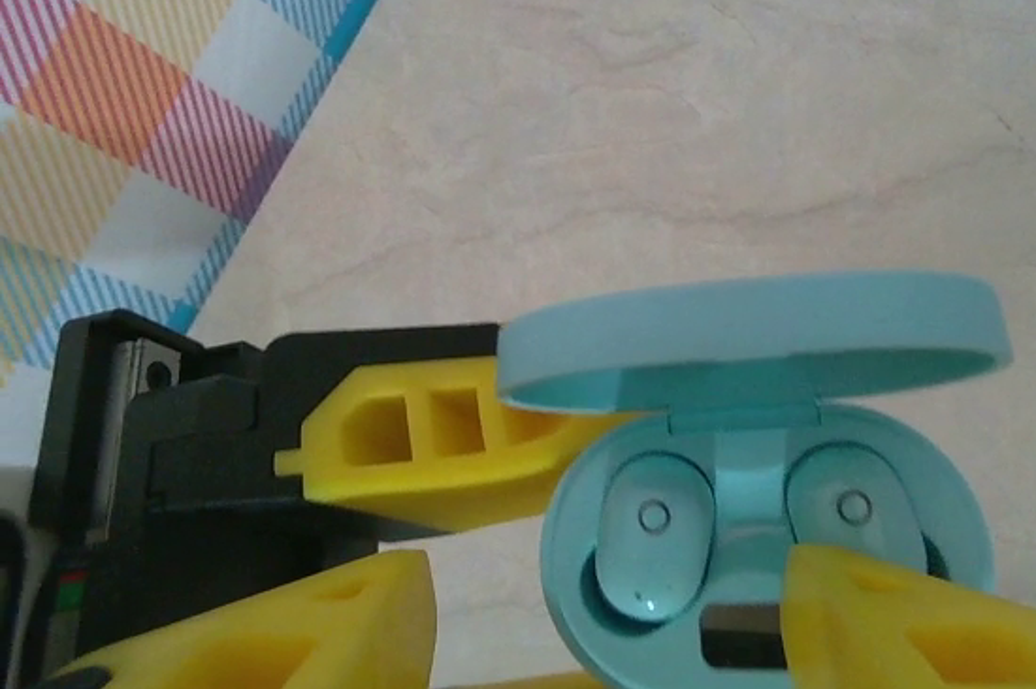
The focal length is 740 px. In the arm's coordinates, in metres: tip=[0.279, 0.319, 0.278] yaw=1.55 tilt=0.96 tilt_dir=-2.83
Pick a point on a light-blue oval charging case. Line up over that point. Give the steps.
Light-blue oval charging case: pixel (584, 605)
Going straight down, the gripper lands at: (626, 589)
Gap right in the image ≈ -0.006 m
Gap up in the image ≈ -0.002 m
Image right, in the arm's axes = (cos(yaw), sin(yaw)) = (cos(1.55), sin(1.55)) = (0.021, 1.000)
Image up, in the arm's axes = (-sin(yaw), cos(yaw)) = (-1.000, 0.021)
Move = gap right × image right + gap up × image up = -0.006 × (0.021, 1.000) + (-0.002) × (-1.000, 0.021) = (0.002, -0.006) m
Goal = tip + move = (0.279, 0.319) + (0.002, -0.006) = (0.281, 0.313) m
Distance to move = √(0.002² + (-0.006)²) = 0.006 m
Lined up already (within 0.02 m)? 0.006 < 0.02, so yes
